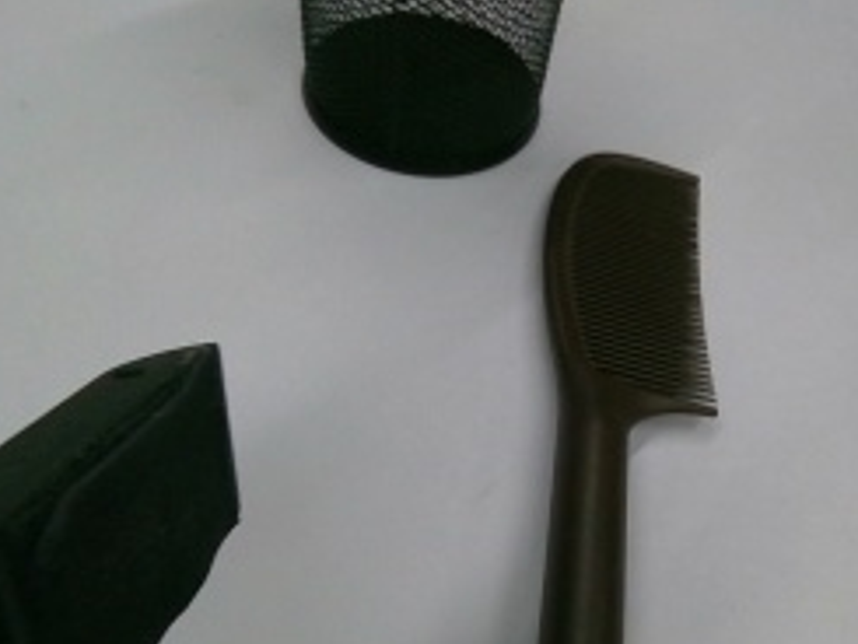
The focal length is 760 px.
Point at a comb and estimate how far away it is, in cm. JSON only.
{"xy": [621, 215], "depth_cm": 25.2}
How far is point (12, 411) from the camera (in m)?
0.181
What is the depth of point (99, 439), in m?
0.069
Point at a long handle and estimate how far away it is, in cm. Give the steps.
Position in the image: (583, 631)
Edges: (543, 601), (620, 604)
Size in pixels = √((620 − 543)² + (604 − 601)²) = 77 px
Real size ≈ 1.7 cm
Depth = focal length × real size ÷ size in pixels = 760 × 1.7 ÷ 77 = 16.8 cm
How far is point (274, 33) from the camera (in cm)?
27.5
